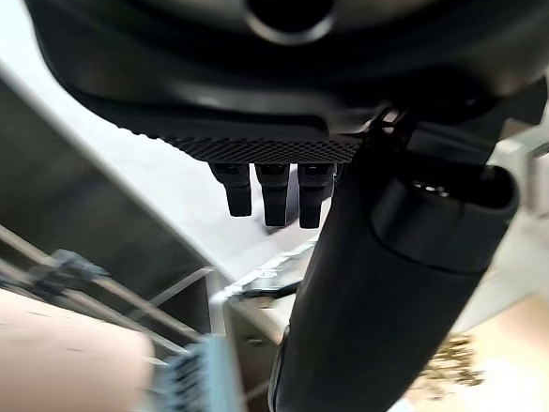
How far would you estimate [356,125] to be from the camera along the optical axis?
5.6 cm

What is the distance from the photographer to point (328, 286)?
0.068 metres

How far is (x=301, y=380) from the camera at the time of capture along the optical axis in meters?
0.081

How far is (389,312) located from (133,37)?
2.75 inches

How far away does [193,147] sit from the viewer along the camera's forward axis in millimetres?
83

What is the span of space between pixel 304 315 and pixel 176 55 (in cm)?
6.6

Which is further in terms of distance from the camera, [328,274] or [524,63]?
[328,274]

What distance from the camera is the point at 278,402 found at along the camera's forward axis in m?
0.097

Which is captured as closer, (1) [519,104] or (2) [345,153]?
(1) [519,104]

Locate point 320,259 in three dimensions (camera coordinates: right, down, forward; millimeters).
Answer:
(12, 14, 71)

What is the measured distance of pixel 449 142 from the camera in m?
0.052

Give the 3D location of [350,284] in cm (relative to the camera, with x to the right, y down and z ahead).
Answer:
(1.8, 1.8, 6.3)

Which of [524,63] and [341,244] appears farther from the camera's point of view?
[341,244]

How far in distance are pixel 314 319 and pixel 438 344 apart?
0.031m

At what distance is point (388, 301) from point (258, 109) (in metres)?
0.049

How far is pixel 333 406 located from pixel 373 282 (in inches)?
1.77

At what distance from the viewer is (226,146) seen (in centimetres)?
8.1

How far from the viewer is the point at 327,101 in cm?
5.0

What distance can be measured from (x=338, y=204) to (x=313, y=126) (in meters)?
0.020

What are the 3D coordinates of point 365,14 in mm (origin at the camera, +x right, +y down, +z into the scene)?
(12, -26, 38)

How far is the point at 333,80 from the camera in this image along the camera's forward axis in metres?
0.046
